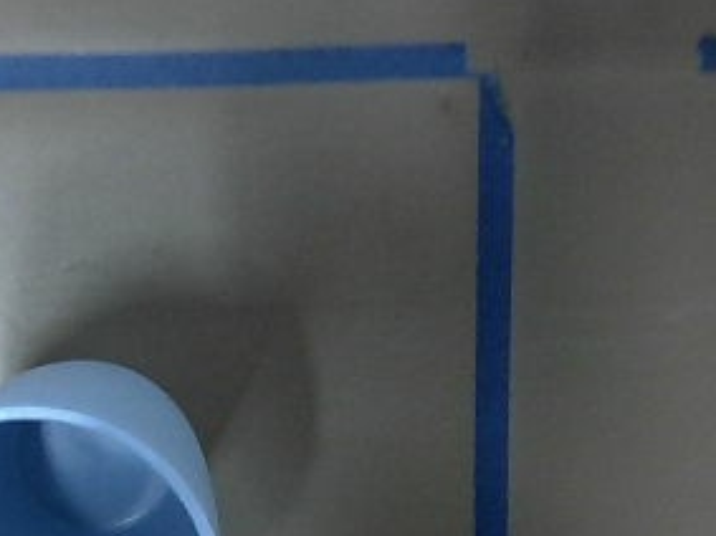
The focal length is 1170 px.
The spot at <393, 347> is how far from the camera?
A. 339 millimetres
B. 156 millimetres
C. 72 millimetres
A
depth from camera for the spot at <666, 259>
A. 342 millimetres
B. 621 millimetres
A
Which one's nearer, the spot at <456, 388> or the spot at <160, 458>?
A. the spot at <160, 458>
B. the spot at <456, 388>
A
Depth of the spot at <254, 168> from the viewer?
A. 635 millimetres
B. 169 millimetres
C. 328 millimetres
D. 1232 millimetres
C
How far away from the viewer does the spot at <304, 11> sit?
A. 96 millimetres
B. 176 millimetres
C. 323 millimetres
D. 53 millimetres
C
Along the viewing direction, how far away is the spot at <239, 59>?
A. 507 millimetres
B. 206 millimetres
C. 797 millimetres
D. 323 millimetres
D
